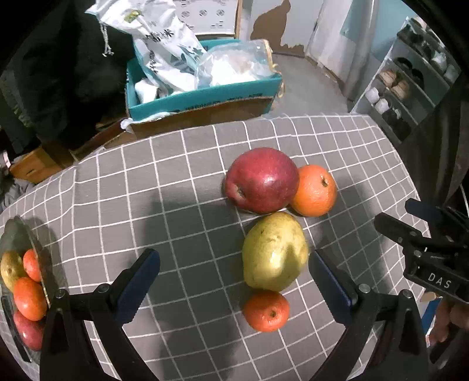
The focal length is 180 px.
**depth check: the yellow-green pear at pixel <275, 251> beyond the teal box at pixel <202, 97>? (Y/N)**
N

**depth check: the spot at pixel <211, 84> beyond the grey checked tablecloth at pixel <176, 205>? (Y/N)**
Y

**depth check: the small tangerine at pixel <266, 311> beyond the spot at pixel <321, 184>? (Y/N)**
N

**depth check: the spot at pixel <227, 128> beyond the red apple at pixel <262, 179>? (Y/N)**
Y

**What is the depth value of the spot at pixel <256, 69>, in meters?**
About 0.343 m

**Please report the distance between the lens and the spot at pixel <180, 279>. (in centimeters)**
About 16.9 cm

